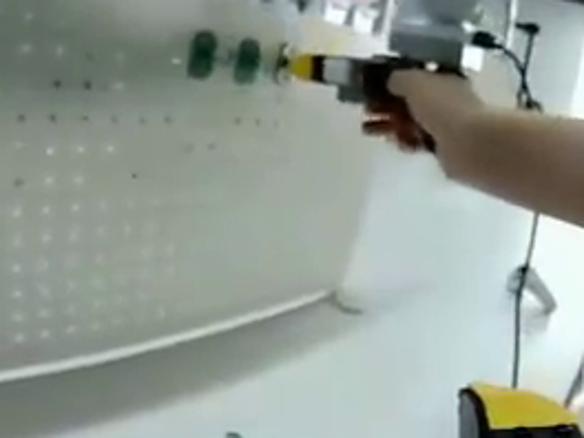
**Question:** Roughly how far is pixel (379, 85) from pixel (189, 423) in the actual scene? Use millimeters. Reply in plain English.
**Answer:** Around 343 millimeters, point to point.

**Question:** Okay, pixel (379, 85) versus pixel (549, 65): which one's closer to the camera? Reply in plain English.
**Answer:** Should be pixel (379, 85).

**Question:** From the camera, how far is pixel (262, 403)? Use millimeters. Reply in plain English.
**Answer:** Depth: 459 millimeters.

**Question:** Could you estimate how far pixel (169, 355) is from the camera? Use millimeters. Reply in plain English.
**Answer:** Roughly 490 millimeters.

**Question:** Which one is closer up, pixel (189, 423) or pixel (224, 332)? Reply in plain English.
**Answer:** Pixel (189, 423), it seems.

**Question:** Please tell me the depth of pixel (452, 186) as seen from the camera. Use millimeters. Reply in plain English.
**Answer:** That's 1587 millimeters.

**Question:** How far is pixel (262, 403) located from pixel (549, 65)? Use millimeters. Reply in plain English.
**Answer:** The distance is about 5503 millimeters.

